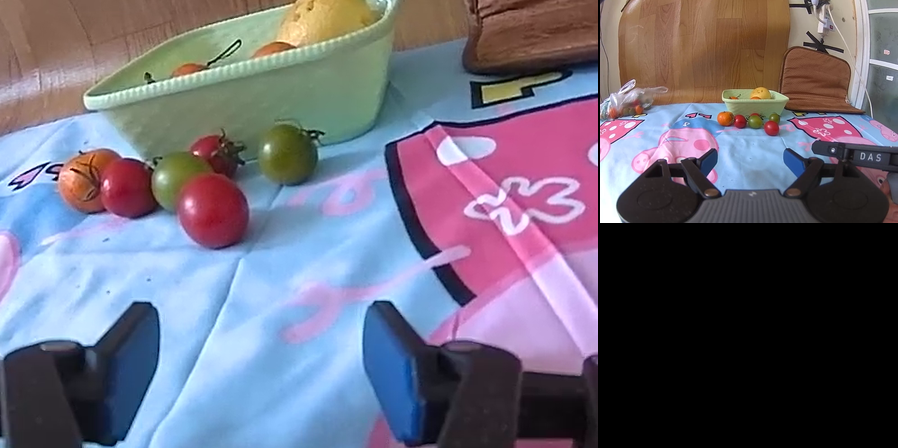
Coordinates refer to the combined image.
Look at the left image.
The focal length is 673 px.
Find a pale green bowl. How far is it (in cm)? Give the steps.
Pixel: (265, 97)
Endpoints: (109, 118), (390, 56)
Size in the image = sqrt((390 - 109)^2 + (118 - 56)^2) = 288 px
Physical size: about 14.9 cm
Distance = focal length * physical size / size in the image = 673 * 14.9 / 288 = 34.8 cm
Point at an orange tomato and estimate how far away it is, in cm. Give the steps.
Pixel: (86, 178)
Endpoints: (76, 210), (91, 151)
Size in the image = sqrt((91 - 76)^2 + (210 - 151)^2) = 61 px
Physical size: about 3.1 cm
Distance = focal length * physical size / size in the image = 673 * 3.1 / 61 = 34.2 cm
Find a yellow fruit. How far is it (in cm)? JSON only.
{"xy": [326, 12], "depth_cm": 39.6}
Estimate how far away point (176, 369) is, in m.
0.20
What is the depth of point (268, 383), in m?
0.19
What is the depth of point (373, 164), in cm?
29.1
